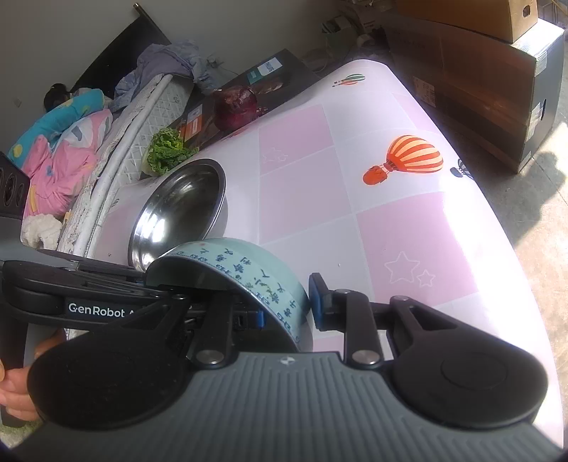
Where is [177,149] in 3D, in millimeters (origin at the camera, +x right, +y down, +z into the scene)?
(-253, -153, 562)

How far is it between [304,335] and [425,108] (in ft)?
3.354

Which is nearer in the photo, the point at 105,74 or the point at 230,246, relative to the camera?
the point at 230,246

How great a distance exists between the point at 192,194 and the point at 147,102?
93.0 centimetres

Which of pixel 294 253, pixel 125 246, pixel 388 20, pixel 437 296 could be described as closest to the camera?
pixel 437 296

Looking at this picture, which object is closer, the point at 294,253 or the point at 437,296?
the point at 437,296

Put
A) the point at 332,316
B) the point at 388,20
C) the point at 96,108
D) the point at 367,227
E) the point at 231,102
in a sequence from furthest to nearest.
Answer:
1. the point at 96,108
2. the point at 388,20
3. the point at 231,102
4. the point at 367,227
5. the point at 332,316

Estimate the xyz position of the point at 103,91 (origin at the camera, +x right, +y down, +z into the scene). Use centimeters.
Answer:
(-130.5, -88.6, 139.4)

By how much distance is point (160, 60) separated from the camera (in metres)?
1.175

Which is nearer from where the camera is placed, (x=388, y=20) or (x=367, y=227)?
(x=367, y=227)

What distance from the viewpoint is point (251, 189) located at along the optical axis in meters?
0.325

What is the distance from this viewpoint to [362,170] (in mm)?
259

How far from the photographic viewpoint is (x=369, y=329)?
2.73 inches

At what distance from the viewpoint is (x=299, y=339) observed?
0.345 ft

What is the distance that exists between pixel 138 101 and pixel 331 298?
1.244m

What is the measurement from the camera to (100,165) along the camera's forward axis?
2.280ft

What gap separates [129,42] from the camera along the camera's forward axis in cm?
124.7

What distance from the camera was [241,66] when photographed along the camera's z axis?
1.593 metres

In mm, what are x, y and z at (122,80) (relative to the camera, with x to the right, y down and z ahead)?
(-1016, -837, 1252)

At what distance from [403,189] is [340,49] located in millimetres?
1402

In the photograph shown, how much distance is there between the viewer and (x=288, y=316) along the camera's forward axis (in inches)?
4.18

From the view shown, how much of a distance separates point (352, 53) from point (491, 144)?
937 millimetres

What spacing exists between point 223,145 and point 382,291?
344 mm
